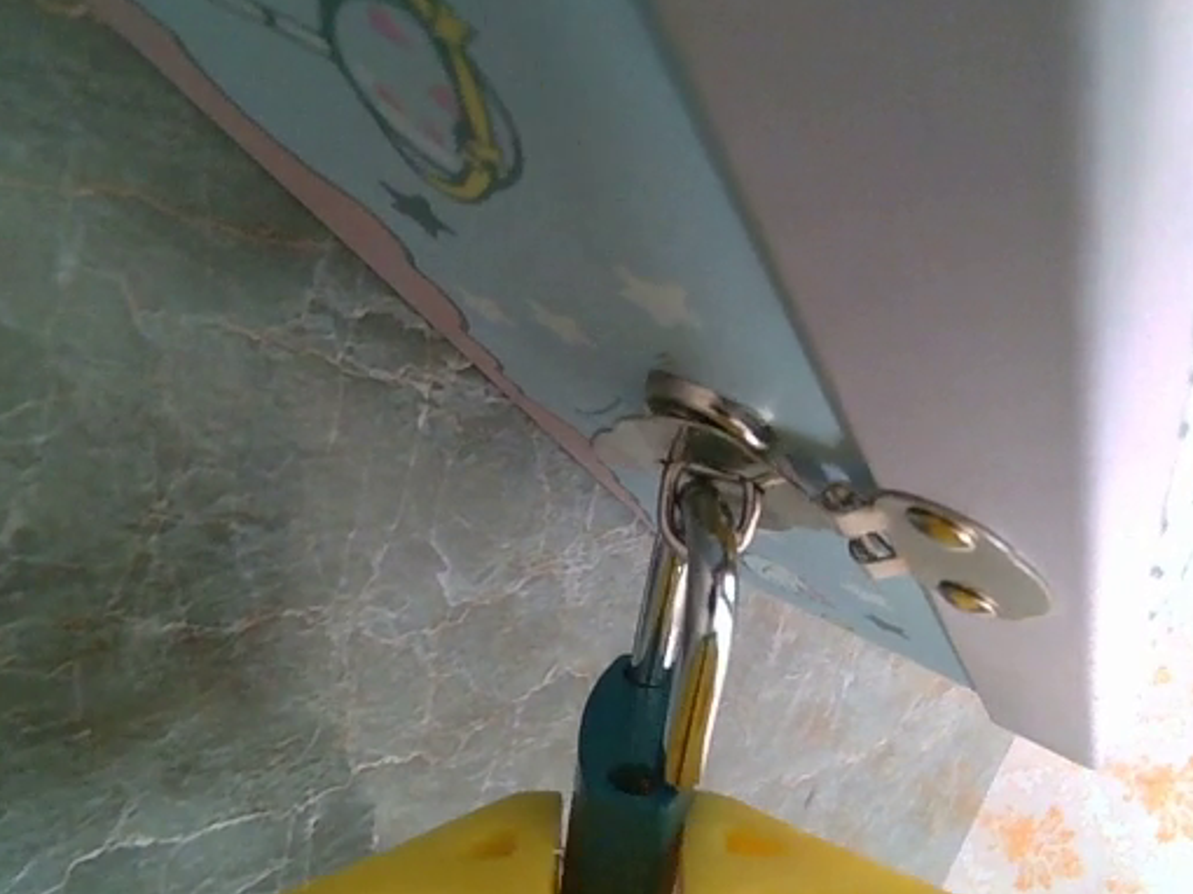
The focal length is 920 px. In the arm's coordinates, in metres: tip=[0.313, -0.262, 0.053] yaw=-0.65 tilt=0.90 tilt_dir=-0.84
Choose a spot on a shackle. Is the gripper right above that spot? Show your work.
Shackle: at (674, 583)
Going straight down, the gripper lands at: (363, 669)
Gap right in the picture ~ 0.007 m
Gap up in the picture ~ 0.030 m
Picture right, in the arm's axes = (cos(yaw), sin(yaw)) = (cos(-0.65), sin(-0.65)) = (0.796, -0.605)
Picture up, in the arm's axes = (-sin(yaw), cos(yaw)) = (0.605, 0.796)
Move = gap right * picture right + gap up * picture up = 0.007 * (0.796, -0.605) + 0.030 * (0.605, 0.796) = (0.024, 0.020) m
Target = tip + move = (0.313, -0.262) + (0.024, 0.020) = (0.337, -0.242) m
Distance to move = sqrt(0.024**2 + 0.020**2) = 0.031 m
Lined up (within 0.02 m)? 0.031 >= 0.02, so no
